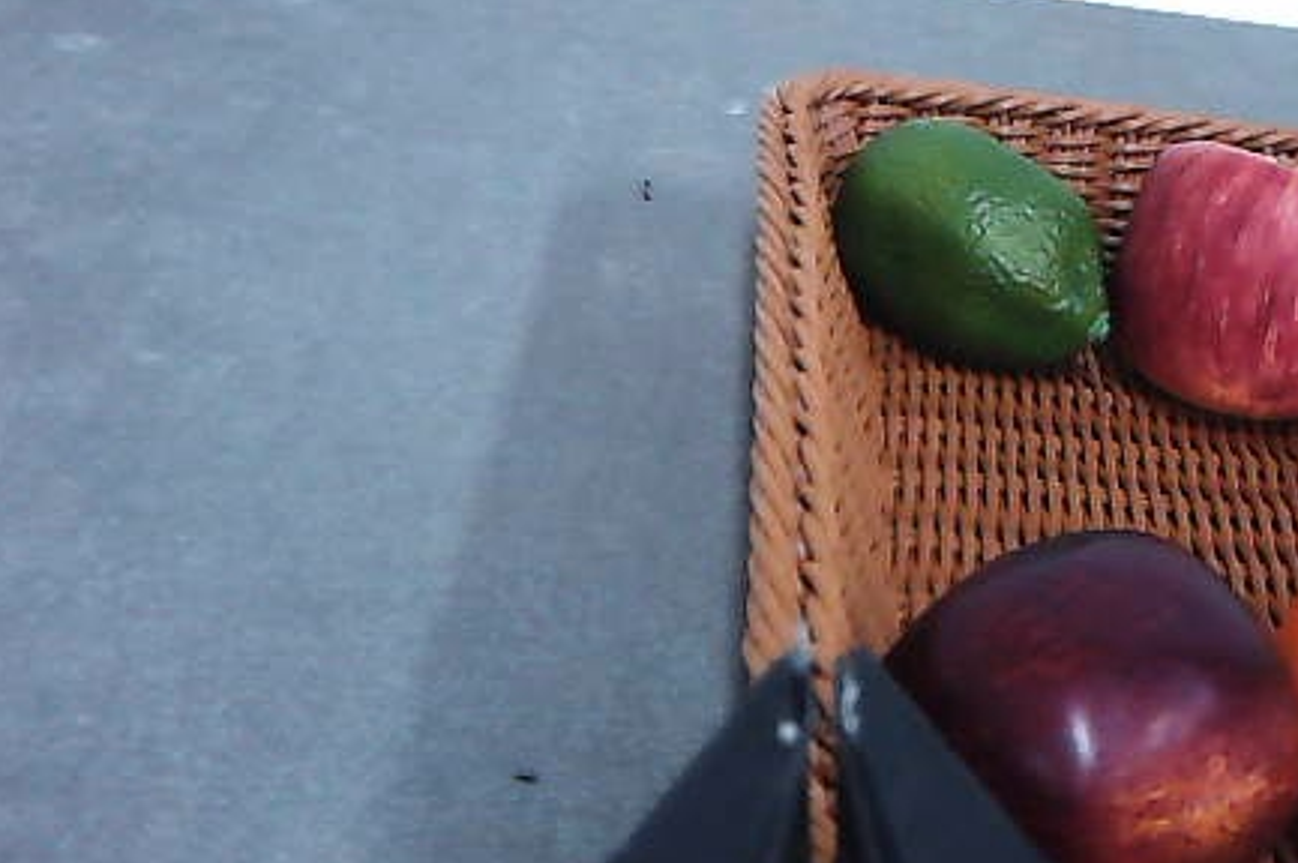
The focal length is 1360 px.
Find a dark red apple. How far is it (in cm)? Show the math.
Pixel: (1122, 705)
Edge pixels: (989, 565), (1261, 852)
Apparent span = √((1261 − 989)² + (852 − 565)²) = 395 px
Actual span ≈ 5.9 cm
Distance = focal length × actual span / apparent span = 1360 × 5.9 / 395 = 20.3 cm
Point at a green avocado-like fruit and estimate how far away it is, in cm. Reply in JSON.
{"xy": [969, 238], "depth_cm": 35.0}
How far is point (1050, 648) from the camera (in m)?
0.206
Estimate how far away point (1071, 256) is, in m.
0.353
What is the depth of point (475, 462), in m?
0.330
